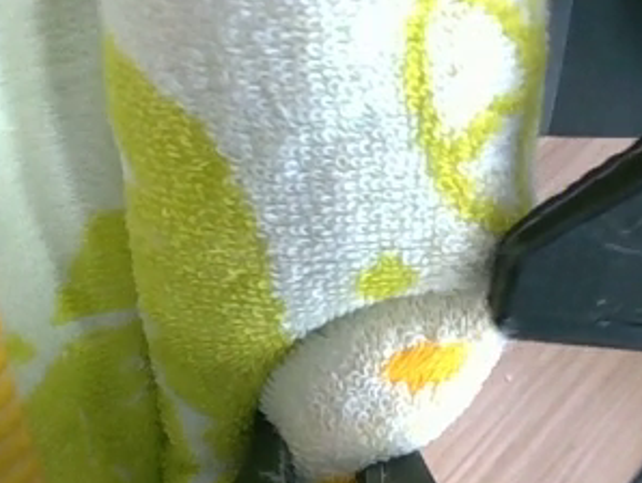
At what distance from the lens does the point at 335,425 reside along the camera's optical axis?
104 mm

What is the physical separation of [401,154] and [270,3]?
0.02 m

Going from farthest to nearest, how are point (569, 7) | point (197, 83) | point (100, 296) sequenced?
point (569, 7) > point (100, 296) > point (197, 83)

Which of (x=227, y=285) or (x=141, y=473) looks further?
(x=141, y=473)

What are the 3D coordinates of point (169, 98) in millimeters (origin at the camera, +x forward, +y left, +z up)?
(95, 17, 15)

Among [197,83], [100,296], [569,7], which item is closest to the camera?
[197,83]

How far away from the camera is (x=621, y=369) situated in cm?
32.1

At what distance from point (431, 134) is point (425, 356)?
2.7 centimetres

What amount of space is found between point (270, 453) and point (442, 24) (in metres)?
0.06

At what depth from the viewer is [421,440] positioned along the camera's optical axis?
0.358ft

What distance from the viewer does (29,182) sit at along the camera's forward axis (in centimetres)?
10.6

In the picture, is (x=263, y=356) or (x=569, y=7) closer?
(x=263, y=356)

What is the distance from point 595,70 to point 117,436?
0.11m

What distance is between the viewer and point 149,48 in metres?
0.09

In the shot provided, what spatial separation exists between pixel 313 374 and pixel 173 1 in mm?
46

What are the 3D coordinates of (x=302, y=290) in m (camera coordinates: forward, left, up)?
(0.102, 0.002, -0.006)

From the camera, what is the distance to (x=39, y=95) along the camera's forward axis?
0.340 ft

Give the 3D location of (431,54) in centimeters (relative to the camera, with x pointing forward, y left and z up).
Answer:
(9.3, -1.2, 2.0)

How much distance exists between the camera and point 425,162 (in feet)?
0.32

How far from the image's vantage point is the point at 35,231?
10.8 centimetres

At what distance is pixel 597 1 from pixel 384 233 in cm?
8.3

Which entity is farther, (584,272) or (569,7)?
(569,7)

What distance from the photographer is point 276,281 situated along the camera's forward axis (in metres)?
0.10
